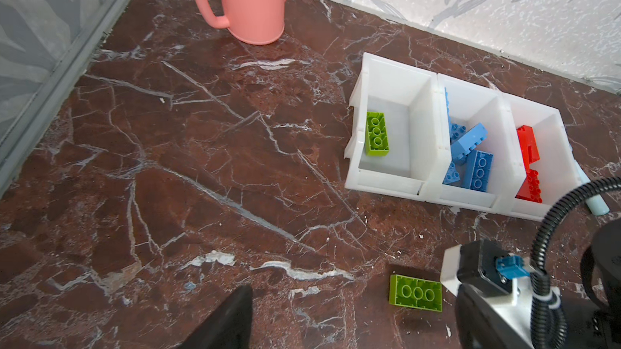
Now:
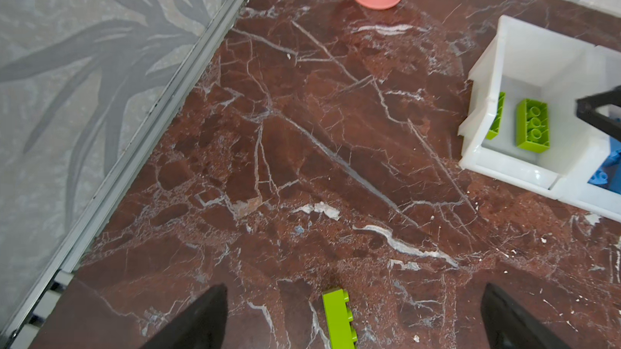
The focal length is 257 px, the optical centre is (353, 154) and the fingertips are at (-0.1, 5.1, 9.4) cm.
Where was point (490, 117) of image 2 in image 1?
[360, 144]
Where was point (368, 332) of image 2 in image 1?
out of view
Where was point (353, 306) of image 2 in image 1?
[257, 348]
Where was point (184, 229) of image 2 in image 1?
[34, 325]
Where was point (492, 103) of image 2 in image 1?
[360, 131]
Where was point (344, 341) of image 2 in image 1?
out of view
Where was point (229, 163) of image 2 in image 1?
[93, 231]
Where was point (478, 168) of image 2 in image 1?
[360, 187]
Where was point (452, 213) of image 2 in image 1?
[345, 231]
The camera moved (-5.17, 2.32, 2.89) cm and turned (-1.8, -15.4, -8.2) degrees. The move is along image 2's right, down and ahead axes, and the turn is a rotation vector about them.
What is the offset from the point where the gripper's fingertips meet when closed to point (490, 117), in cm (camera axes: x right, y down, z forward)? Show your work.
In image 1: (360, 144)
Lens distortion: small
Corrected for the turn = (360, 144) rotated by (1.8, 15.4, 8.2) degrees = (433, 142)
Disparity in x = 433 - 490 = -57 px
Pixels from centre = 433 - 353 = 80 px
Depth = (focal length * move right - pixels from centre * move ahead) / disparity = (257 * (-5.17) - 80 * 2.89) / (-57) = (-1328.69 - 231.2) / (-57) = -1559.89 / (-57) = 27.4 cm
Right of the camera = (x - centre x) * depth / focal length = (490 - 353) * 27.4 / 257 = 14.6 cm
Down from the camera = (y - centre y) * depth / focal length = (117 - 154) * 27.4 / 257 = -3.9 cm
From the fingertips = (right, down, depth) - fingertips = (14.6, -3.9, 27.4) - (-0.1, 5.1, 9.4) = (14.7, -9.0, 18.0) cm
If I closed now, would that point be between the fingertips? no
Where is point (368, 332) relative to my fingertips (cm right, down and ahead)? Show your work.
In image 1: out of view, so can't triangulate
Depth: about 26.4 cm
Right of the camera: about 1.6 cm
Down from the camera: about 17.1 cm
From the fingertips = (right, down, depth) - fingertips = (1.6, 17.1, 26.4) - (-0.1, 5.1, 9.4) = (1.7, 12.0, 17.0) cm
If I closed now, would that point be between the fingertips? no
